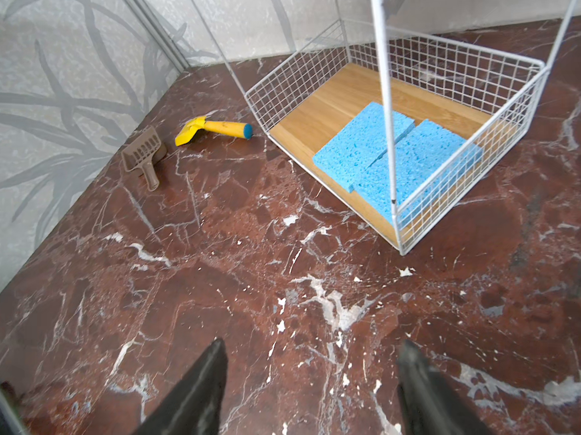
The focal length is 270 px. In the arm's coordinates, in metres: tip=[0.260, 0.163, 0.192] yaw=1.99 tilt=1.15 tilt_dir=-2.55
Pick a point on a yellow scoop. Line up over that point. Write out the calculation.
Yellow scoop: at (237, 129)
Spot straight below the gripper: (384, 389)
Error right in the picture: about -0.188 m
Error up in the picture: about 0.365 m
Picture right, in the arm's axes = (cos(yaw), sin(yaw)) = (cos(1.99), sin(1.99)) = (-0.407, 0.913)
Picture up, in the arm's axes = (-sin(yaw), cos(yaw)) = (-0.913, -0.407)
Move = error right * picture right + error up * picture up = -0.188 * (-0.407, 0.913) + 0.365 * (-0.913, -0.407) = (-0.257, -0.320) m
New position = tip + move = (0.260, 0.163) + (-0.257, -0.320) = (0.003, -0.157) m
Length of the move = sqrt((-0.257)^2 + (-0.320)^2) = 0.410 m
Lined up before moving (within 0.02 m)? 0.410 >= 0.02, so no
